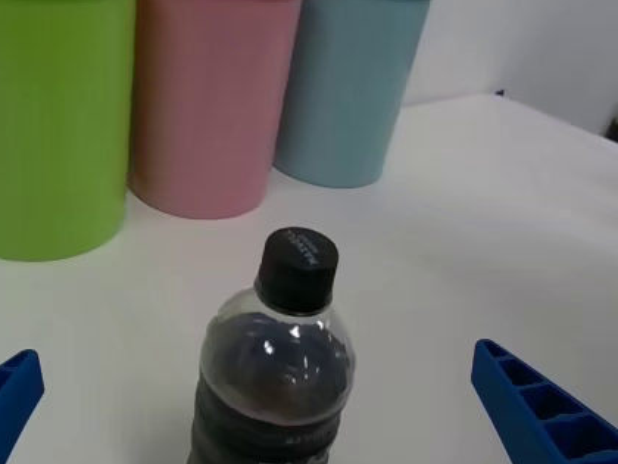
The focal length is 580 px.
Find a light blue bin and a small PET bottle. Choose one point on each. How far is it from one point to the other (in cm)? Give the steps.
Light blue bin: pixel (349, 75), depth ≈ 60.9 cm
Small PET bottle: pixel (270, 413), depth ≈ 23.0 cm
Offset across the image ≈ 23.2 cm
Depth offset = 60.9 − 23.0 = 37.9 cm
Total distance = √(offset across the image² + depth offset²) = √(23.2² + 37.9²) = 44.4 cm
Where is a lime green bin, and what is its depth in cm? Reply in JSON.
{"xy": [27, 99], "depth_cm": 41.5}
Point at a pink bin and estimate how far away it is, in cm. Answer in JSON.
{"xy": [212, 87], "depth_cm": 51.0}
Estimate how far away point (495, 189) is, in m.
0.74
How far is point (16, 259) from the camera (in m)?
0.48
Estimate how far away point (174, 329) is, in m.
0.44
